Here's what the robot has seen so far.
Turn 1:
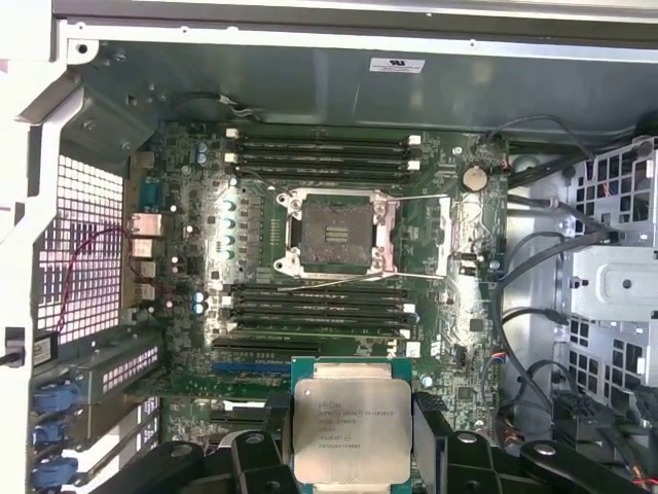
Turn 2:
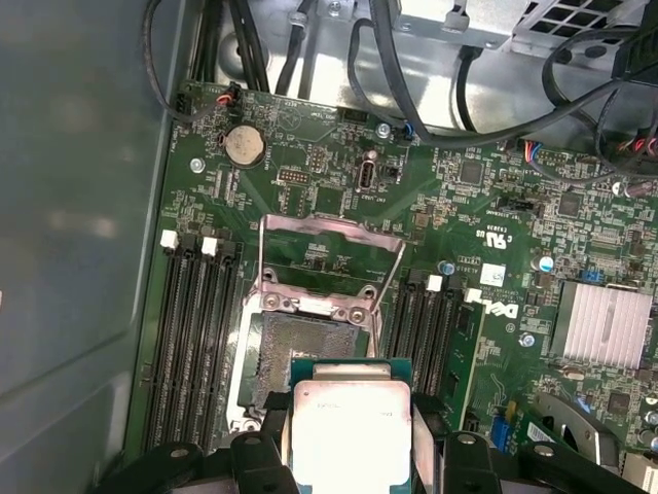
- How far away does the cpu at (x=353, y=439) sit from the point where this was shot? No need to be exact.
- About 14 cm.
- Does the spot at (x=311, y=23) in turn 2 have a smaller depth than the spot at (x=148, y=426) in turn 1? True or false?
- True.
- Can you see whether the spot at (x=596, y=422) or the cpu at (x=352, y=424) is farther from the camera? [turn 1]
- The spot at (x=596, y=422).
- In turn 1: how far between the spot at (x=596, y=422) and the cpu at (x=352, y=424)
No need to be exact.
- About 21 cm.
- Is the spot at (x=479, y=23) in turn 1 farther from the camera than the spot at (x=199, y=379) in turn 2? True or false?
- False.
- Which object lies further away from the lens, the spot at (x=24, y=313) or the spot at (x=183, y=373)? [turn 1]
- The spot at (x=183, y=373).
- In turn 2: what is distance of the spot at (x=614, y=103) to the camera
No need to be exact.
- About 23 cm.
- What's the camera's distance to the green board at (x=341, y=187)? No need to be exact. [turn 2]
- About 22 cm.
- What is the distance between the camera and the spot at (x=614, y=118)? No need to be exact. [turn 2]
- About 23 cm.
